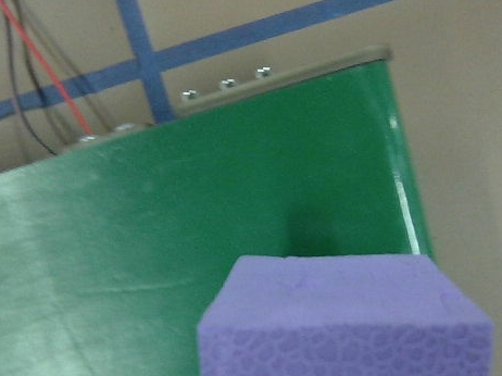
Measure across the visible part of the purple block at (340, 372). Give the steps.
Real span ≈ 6.1 cm
Edges: (202, 372), (488, 372)
Apparent span = 488 − 202 = 286 px
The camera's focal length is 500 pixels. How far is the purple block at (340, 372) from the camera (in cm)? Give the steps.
Depth = focal length × real span ÷ apparent span = 500 × 6.1 ÷ 286 = 10.7 cm
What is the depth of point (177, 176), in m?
0.181
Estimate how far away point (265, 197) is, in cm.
18.3
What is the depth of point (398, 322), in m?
0.106
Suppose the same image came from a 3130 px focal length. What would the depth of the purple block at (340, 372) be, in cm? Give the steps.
Depth = focal length × real span ÷ apparent span = 3130 × 6.1 ÷ 286 = 66.8 cm
